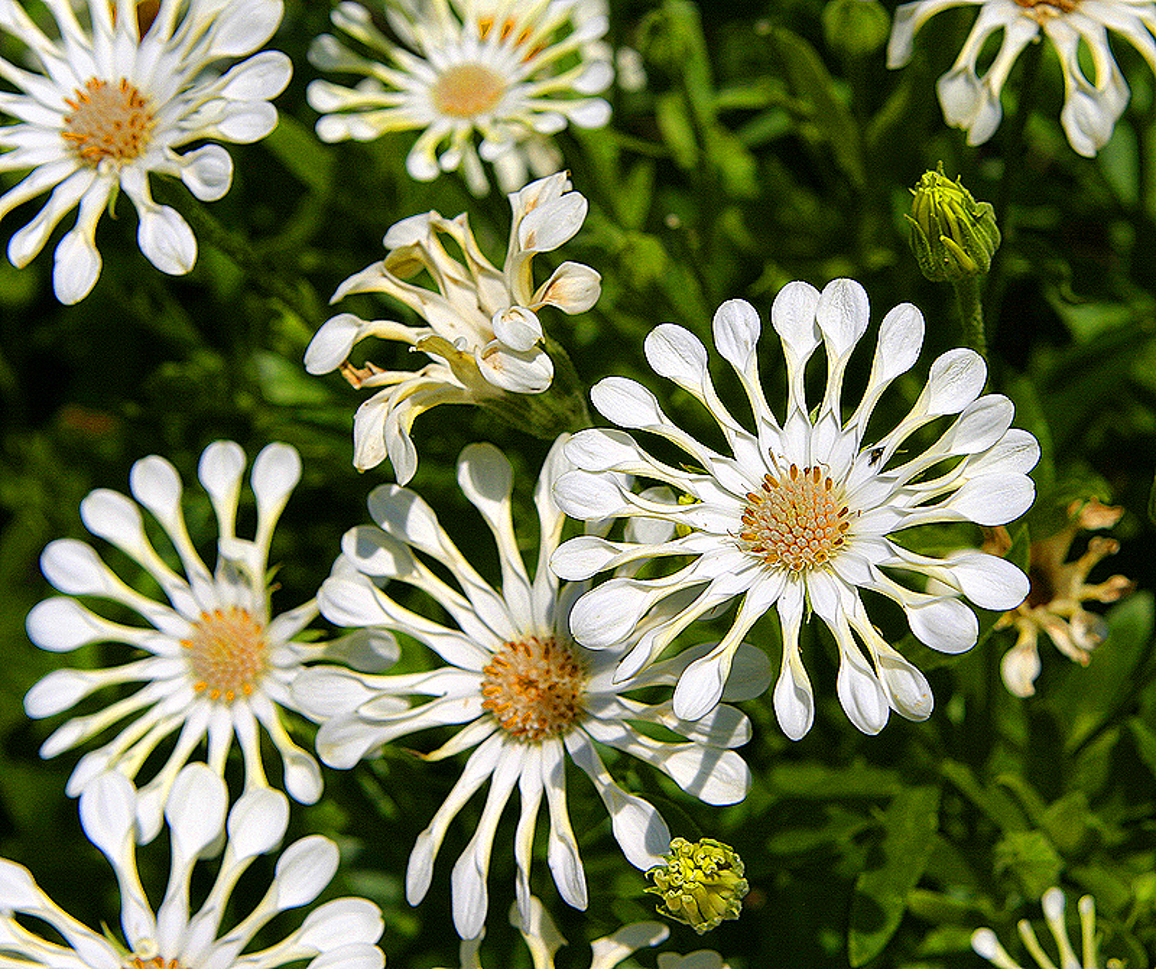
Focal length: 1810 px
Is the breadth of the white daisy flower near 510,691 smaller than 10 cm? Yep
